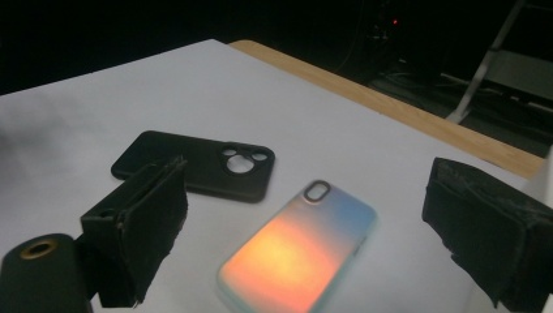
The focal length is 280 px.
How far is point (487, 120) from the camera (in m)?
1.555
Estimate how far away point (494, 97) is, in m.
1.746
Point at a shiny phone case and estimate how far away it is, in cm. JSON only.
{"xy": [300, 257], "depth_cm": 23.5}
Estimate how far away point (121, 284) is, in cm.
6.3
